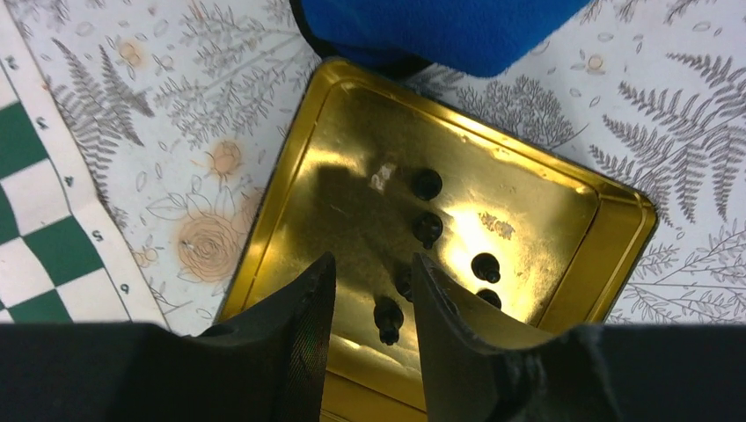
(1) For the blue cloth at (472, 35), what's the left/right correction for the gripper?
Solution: Roughly 3.5 cm to the right for the blue cloth at (472, 35).
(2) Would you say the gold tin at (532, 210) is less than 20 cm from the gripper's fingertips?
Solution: yes
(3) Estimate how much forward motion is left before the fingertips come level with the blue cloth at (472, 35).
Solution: Estimated 5.5 cm.
